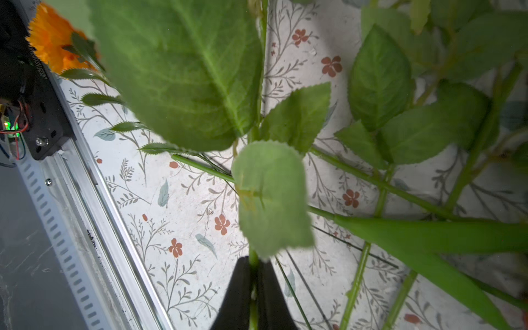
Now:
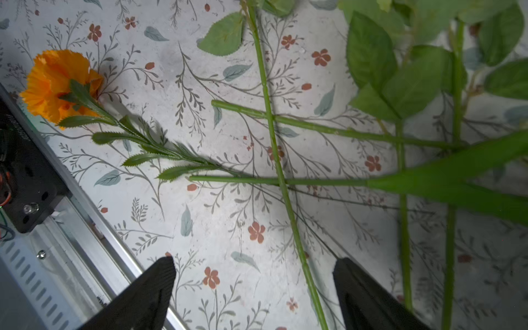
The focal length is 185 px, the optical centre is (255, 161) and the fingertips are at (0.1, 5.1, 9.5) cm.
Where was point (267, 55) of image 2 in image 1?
[274, 48]
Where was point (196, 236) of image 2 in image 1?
[169, 209]
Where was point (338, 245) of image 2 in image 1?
[292, 261]
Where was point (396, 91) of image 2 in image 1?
[398, 132]
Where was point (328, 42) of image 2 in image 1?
[344, 48]
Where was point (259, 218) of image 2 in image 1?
[227, 212]
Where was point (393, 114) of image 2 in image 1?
[381, 158]
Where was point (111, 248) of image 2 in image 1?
[101, 194]
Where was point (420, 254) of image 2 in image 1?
[368, 299]
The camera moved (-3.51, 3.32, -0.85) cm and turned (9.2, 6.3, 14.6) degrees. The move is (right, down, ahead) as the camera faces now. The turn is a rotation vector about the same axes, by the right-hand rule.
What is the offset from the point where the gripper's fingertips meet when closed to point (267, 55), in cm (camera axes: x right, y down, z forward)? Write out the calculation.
In image 1: (274, 48)
Lens distortion: small
Corrected for the turn = (274, 48) rotated by (-9.2, -6.3, -14.6) degrees = (230, 86)
Shift in x = 230 - 267 = -37 px
Pixels from centre = 230 - 255 = -25 px
Depth = (focal length * move right - pixels from centre * move ahead) / shift = (185 * (-3.51) - (-25) * (-0.85)) / (-37) = (-649.35 - 21.25) / (-37) = -670.6 / (-37) = 18.1 cm
Right of the camera ~ 1.2 cm
Down from the camera ~ -9.7 cm
From the fingertips = (right, down, depth) - fingertips = (1.2, -9.7, 18.1) - (0.1, 5.1, 9.5) = (1.1, -14.8, 8.6) cm
Between the fingers? no
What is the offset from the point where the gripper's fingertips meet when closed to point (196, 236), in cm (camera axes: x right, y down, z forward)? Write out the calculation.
In image 1: (169, 209)
Lens distortion: small
Corrected for the turn = (169, 209) rotated by (-9.2, -6.3, -14.6) degrees = (157, 272)
Shift in x = 157 - 196 = -39 px
Pixels from centre = 157 - 255 = -98 px
Depth = (focal length * move right - pixels from centre * move ahead) / shift = (185 * (-3.51) - (-98) * (-0.85)) / (-39) = (-649.35 - 83.3) / (-39) = -732.65 / (-39) = 18.8 cm
Right of the camera ~ -6.1 cm
Down from the camera ~ 7.1 cm
From the fingertips = (right, down, depth) - fingertips = (-6.1, 7.1, 18.8) - (0.1, 5.1, 9.5) = (-6.2, 2.0, 9.3) cm
Between the fingers? no
